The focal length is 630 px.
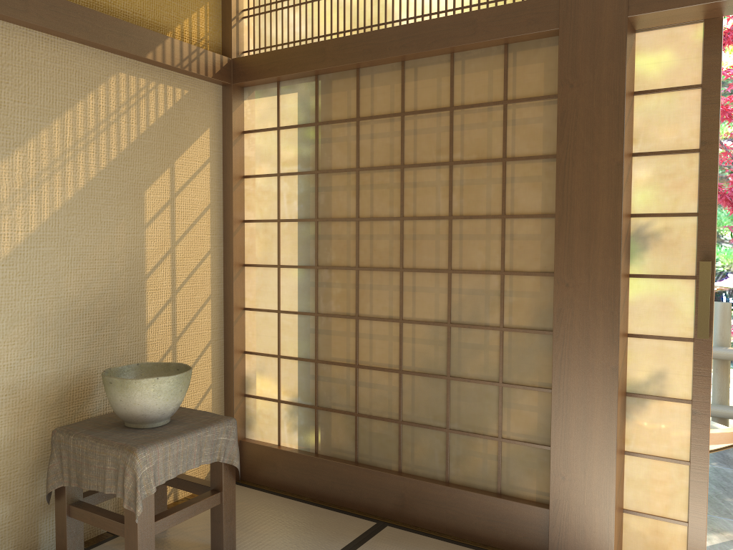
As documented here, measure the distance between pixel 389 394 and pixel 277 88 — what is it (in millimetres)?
1734

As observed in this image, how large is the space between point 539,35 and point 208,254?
200 centimetres

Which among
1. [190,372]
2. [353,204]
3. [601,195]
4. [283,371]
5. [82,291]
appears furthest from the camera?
[283,371]

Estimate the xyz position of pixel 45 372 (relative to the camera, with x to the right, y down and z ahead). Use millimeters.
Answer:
(-1367, 413, 2703)

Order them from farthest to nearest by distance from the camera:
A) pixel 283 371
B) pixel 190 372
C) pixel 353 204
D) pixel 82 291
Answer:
pixel 283 371, pixel 353 204, pixel 82 291, pixel 190 372

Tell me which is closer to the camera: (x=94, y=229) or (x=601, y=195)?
(x=601, y=195)

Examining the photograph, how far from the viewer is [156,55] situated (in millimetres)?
3059

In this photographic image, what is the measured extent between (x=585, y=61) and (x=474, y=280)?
40.2 inches

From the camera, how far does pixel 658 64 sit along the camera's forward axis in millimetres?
2560

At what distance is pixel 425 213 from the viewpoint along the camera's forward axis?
301cm

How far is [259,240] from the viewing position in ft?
11.7

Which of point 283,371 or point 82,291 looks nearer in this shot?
point 82,291

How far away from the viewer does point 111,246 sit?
2958 millimetres

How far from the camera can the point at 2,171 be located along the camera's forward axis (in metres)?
2.52

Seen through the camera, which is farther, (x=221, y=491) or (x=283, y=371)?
(x=283, y=371)

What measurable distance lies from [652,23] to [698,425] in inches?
63.0

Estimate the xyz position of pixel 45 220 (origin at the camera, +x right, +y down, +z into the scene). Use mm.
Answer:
(-1356, -231, 2682)

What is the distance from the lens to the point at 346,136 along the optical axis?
10.6 feet

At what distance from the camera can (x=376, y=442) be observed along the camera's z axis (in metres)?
3.21

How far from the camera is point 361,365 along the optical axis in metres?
3.23

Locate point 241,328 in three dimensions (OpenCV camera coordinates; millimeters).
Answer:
(-712, 304, 3619)

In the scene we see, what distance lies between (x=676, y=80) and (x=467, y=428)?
1724mm

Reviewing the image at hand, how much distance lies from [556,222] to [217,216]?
186cm
